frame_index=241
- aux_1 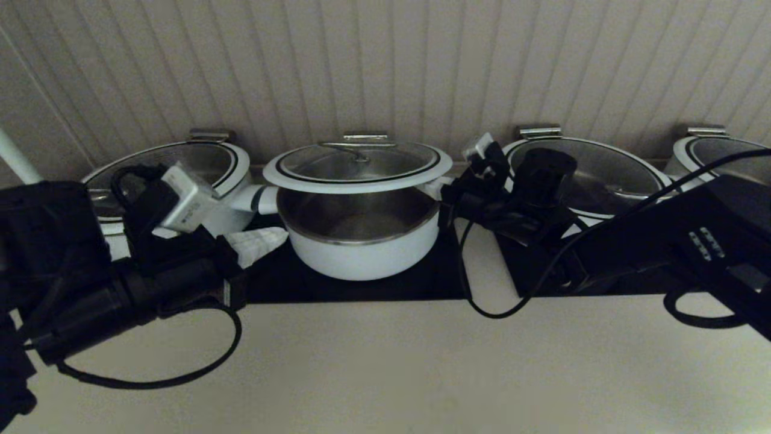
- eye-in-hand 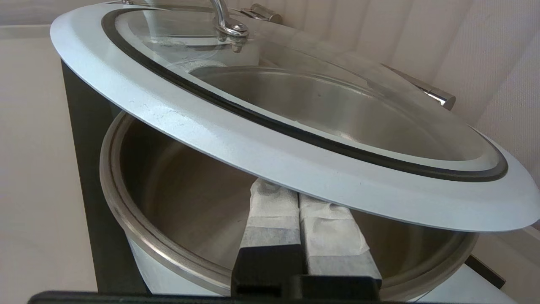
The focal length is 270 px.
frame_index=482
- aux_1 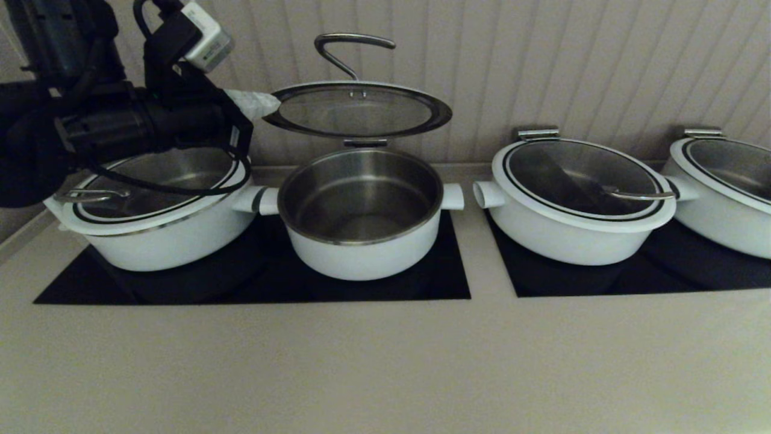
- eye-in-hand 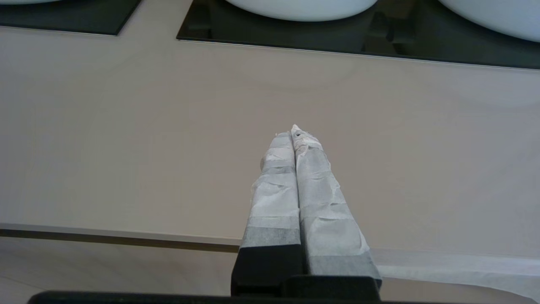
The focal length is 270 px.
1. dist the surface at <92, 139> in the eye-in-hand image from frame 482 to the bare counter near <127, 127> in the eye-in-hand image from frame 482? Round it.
4cm
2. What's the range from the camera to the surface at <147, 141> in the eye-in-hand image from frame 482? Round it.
28cm
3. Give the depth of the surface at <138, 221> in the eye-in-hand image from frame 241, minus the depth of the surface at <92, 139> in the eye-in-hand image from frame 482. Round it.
-14cm
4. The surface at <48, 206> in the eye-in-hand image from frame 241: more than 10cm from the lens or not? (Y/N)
Y
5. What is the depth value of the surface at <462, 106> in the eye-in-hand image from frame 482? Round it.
32cm
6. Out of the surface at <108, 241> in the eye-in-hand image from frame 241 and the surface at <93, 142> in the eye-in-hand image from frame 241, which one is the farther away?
the surface at <93, 142> in the eye-in-hand image from frame 241
